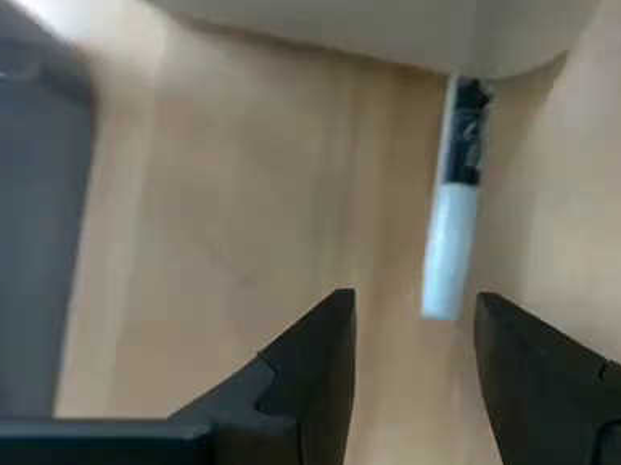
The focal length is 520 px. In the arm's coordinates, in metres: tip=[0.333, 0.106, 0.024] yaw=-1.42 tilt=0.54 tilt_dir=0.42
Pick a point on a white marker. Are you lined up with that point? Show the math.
White marker: pixel (452, 208)
Where the gripper would land: (429, 319)
Offset right in the picture ≈ 0.006 m
Offset up in the picture ≈ 0.025 m
Picture right, in the arm's axes = (cos(yaw), sin(yaw)) = (cos(-1.42), sin(-1.42)) = (0.150, -0.989)
Picture up, in the arm's axes = (-sin(yaw), cos(yaw)) = (0.989, 0.150)
Move = offset right * picture right + offset up * picture up = 0.006 * (0.150, -0.989) + 0.025 * (0.989, 0.150) = (0.026, -0.002) m
Goal = tip + move = (0.333, 0.106) + (0.026, -0.002) = (0.359, 0.104) m
Distance to move = sqrt(0.026^2 + (-0.002)^2) = 0.026 m
Lined up (within 0.02 m)? 0.026 >= 0.02, so no
